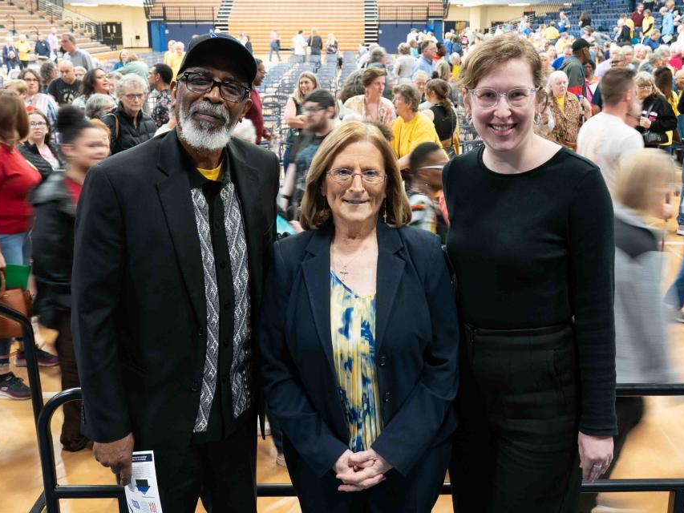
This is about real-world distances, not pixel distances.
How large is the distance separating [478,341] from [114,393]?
34.4 inches

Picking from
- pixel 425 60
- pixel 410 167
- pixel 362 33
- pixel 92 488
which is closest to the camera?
pixel 92 488

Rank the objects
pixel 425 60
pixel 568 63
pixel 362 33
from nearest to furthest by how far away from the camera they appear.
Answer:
pixel 568 63
pixel 425 60
pixel 362 33

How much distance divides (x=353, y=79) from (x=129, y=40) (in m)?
34.0

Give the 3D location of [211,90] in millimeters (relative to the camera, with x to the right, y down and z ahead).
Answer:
(-308, -393, 1673)

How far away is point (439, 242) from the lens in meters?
1.82

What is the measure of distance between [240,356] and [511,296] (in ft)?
2.25

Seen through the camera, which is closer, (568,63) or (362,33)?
(568,63)

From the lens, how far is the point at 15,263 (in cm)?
396

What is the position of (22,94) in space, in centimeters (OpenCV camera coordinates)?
(-278, -140, 618)

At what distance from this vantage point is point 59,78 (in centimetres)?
812

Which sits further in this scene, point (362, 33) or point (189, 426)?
point (362, 33)

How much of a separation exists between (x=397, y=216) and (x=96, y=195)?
75cm

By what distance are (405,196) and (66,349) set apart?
1965 mm

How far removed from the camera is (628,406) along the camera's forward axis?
256cm

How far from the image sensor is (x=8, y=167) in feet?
12.2

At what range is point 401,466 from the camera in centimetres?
171

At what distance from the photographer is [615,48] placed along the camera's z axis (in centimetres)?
919

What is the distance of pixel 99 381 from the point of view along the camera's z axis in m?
1.62

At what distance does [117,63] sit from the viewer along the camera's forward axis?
1400 cm

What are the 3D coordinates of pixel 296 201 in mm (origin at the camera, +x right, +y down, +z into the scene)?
(-261, -314, 4048)

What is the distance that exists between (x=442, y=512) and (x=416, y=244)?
1595mm
